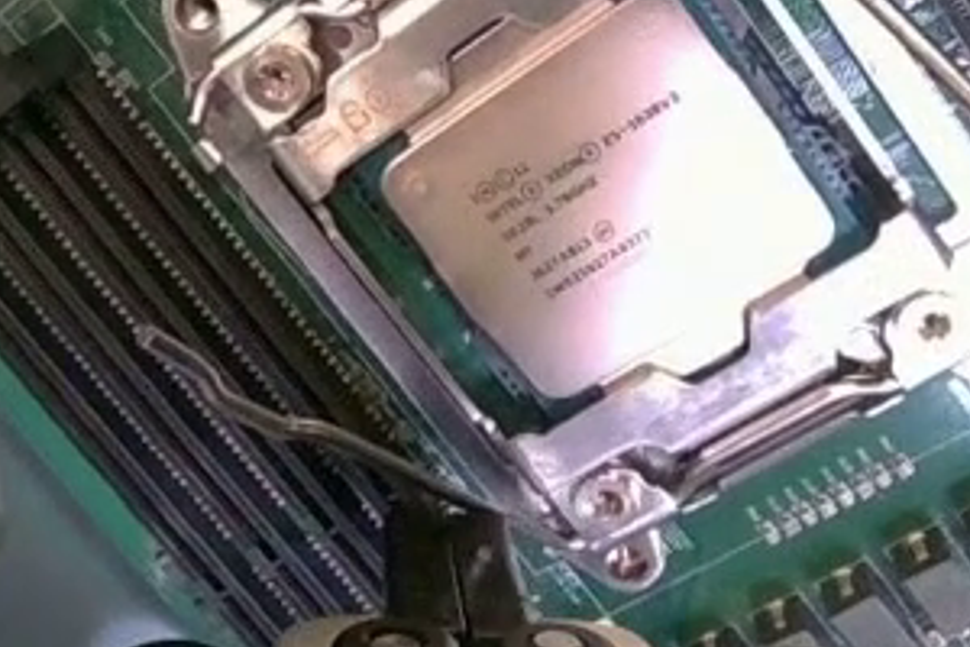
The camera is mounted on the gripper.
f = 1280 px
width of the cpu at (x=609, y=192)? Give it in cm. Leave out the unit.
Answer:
4.3
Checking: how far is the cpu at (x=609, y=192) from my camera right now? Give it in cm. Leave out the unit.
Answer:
15.1
